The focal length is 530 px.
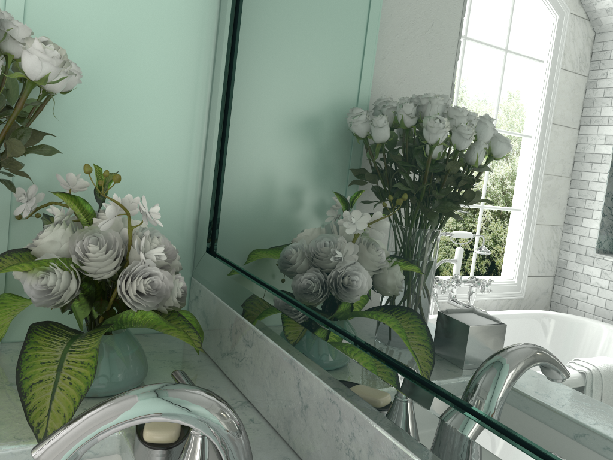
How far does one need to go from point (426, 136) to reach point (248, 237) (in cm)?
50

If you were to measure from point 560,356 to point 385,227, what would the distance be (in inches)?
10.3

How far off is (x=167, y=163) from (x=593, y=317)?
95 centimetres

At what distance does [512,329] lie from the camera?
496mm

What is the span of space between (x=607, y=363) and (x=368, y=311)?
0.31 meters

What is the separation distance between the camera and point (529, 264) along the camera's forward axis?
484 millimetres

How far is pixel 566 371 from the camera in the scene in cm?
45

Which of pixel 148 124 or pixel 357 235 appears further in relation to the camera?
pixel 148 124

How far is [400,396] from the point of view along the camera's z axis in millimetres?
601

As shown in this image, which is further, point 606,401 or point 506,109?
point 506,109

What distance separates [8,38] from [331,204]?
1.81 feet

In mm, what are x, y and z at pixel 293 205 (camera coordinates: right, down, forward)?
(-22, -3, 874)

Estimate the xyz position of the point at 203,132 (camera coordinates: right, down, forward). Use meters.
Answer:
(-0.24, -0.17, 1.22)

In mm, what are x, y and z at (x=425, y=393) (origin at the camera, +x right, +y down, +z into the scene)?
(128, 200, 570)

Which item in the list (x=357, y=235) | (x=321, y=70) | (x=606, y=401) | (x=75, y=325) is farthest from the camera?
(x=75, y=325)

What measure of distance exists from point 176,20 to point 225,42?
0.12 meters

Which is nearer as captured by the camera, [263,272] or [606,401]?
[606,401]

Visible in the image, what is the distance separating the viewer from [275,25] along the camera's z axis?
3.18 ft

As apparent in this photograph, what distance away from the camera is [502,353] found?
1.65 ft

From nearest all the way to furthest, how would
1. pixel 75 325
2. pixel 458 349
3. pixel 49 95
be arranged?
pixel 458 349 → pixel 49 95 → pixel 75 325

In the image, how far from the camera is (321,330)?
2.47ft

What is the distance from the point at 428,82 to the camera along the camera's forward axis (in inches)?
24.2

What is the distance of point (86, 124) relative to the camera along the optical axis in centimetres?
109
